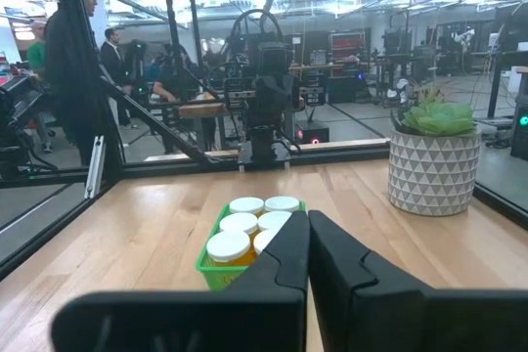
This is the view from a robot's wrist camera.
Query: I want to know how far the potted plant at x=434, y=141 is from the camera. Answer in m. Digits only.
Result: 0.455
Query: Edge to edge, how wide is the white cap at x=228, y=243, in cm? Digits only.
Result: 4.5
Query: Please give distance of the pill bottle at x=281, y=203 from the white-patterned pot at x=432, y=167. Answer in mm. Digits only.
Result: 235
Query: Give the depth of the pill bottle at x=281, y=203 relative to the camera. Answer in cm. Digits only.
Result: 41.2
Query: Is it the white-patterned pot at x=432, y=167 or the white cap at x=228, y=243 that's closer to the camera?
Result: white cap
